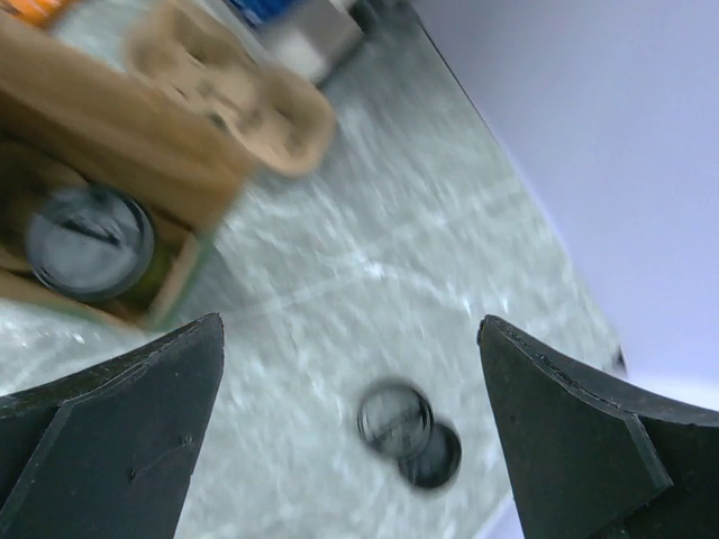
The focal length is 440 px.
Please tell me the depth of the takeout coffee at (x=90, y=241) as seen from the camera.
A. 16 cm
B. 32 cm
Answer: B
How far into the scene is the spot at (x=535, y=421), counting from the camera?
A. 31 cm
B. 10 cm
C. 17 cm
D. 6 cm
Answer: B
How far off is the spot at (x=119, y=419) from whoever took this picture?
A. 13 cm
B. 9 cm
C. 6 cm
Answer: B
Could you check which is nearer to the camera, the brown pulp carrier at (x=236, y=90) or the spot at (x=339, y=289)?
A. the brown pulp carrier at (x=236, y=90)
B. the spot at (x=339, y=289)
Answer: A
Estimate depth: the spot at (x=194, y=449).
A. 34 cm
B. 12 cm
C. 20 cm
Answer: B
